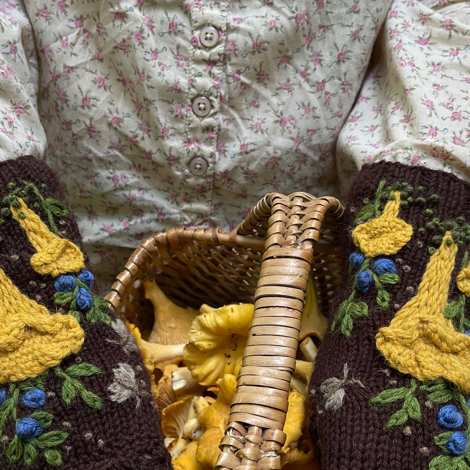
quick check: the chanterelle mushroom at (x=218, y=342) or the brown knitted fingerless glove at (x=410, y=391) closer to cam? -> the brown knitted fingerless glove
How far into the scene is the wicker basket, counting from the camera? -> 34.3 cm
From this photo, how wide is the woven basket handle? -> 2.3 cm
